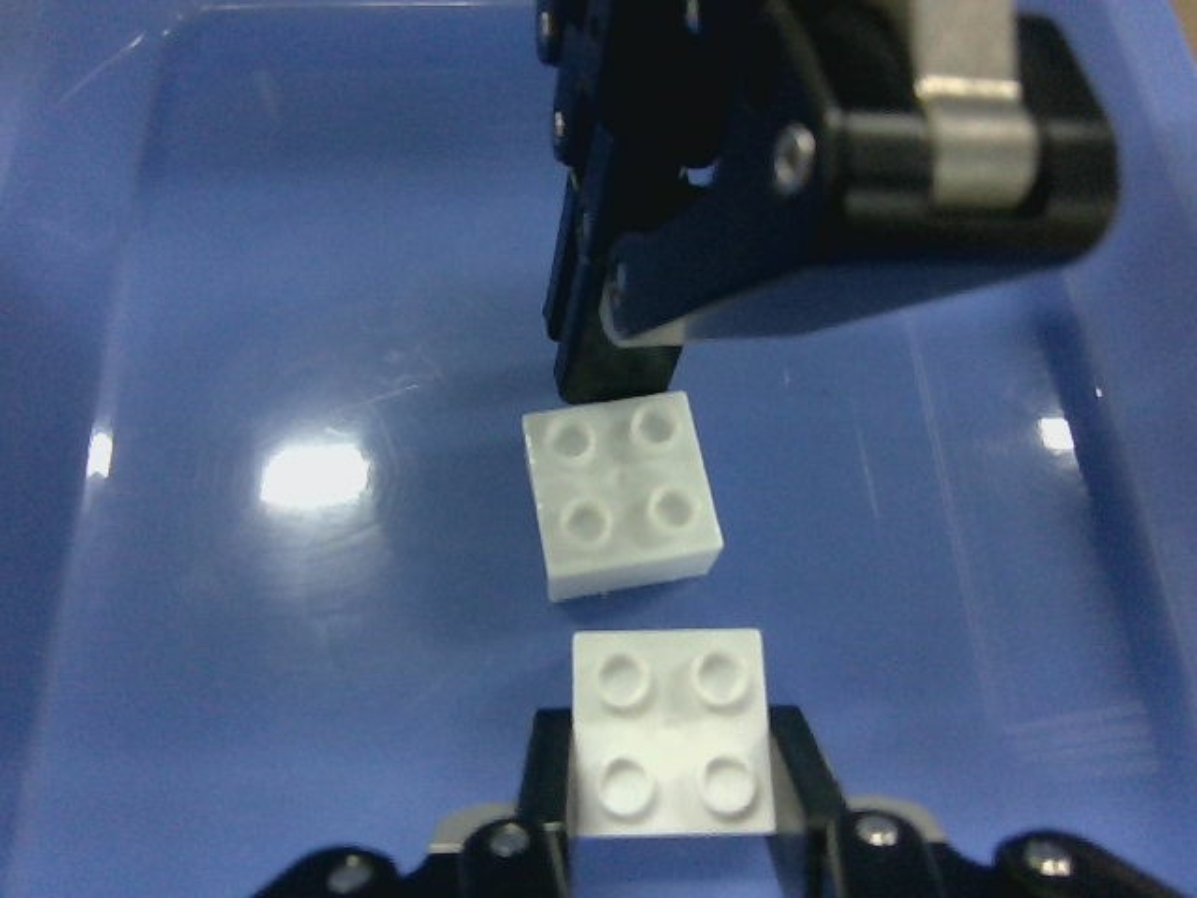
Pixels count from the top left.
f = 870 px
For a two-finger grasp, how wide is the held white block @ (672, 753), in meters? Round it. Approximately 0.03 m
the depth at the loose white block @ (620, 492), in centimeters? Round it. Approximately 16 cm
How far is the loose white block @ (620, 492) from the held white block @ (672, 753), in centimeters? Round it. Approximately 4 cm
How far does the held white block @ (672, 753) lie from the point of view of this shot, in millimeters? Approximately 138 mm
